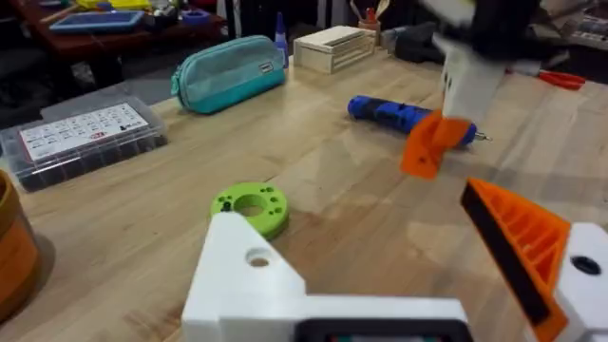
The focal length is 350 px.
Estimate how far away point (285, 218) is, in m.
0.391
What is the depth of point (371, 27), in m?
0.908
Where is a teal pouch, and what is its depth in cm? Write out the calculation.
Location: (228, 70)
Edges: (216, 46), (239, 101)
Size in pixels = √((239 − 216)² + (101 − 46)²) = 60 px
True size ≈ 10.2 cm
Distance from the camera = focal length × true size / size in pixels = 350 × 10.2 / 60 = 59.5 cm
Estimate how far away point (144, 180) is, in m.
0.464
